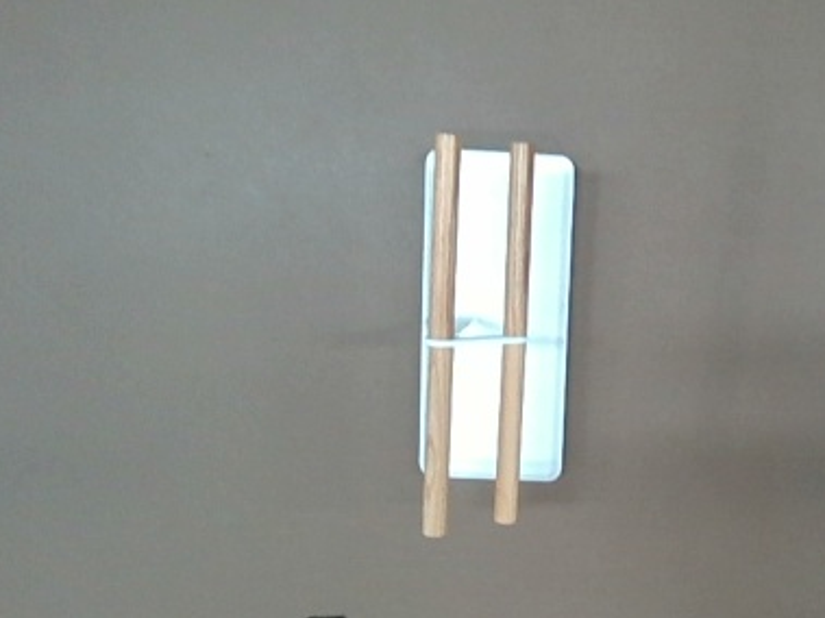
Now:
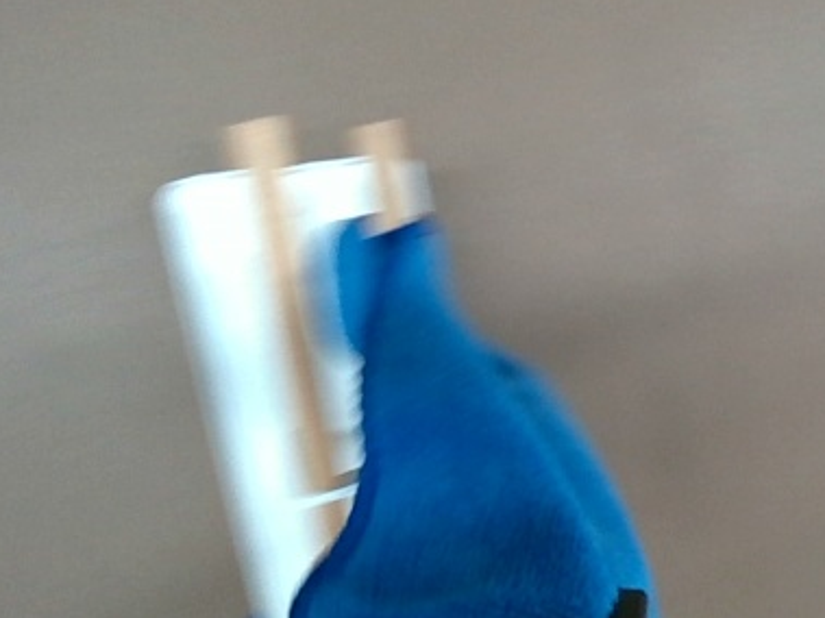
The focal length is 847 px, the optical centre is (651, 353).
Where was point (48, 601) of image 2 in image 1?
[317, 375]
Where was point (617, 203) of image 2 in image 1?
[715, 218]
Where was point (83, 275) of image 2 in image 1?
[375, 197]
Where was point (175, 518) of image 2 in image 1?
[389, 350]
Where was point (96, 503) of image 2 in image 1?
[352, 328]
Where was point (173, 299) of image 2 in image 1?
[418, 221]
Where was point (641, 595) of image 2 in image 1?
on the gripper
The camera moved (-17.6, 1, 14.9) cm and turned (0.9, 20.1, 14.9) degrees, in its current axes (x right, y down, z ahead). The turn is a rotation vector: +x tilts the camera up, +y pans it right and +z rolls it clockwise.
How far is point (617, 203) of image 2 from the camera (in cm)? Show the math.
Same point in image 1: (715, 218)
Lens distortion: small
Corrected for the turn = (715, 218) rotated by (-0.9, -20.1, -14.9) degrees = (378, 254)
Shift in x = 378 - 617 = -239 px
Pixels from centre = 378 - 651 = -273 px
Depth = (focal length * move right - pixels from centre * move ahead) / shift = (847 * (-17.6) - (-273) * 14.9) / (-239) = (-14907.2 - (-4067.7)) / (-239) = -10839.5 / (-239) = 45.4 cm
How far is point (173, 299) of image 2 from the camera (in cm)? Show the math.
Same point in image 1: (418, 221)
Lens distortion: small
Corrected for the turn = (418, 221) rotated by (-0.9, -20.1, -14.9) degrees = (20, 331)
Shift in x = 20 - 173 = -153 px
Pixels from centre = 20 - 651 = -631 px
Depth = (focal length * move right - pixels from centre * move ahead) / shift = (847 * (-17.6) - (-631) * 14.9) / (-153) = (-14907.2 - (-9401.9)) / (-153) = -5505.3 / (-153) = 36.0 cm
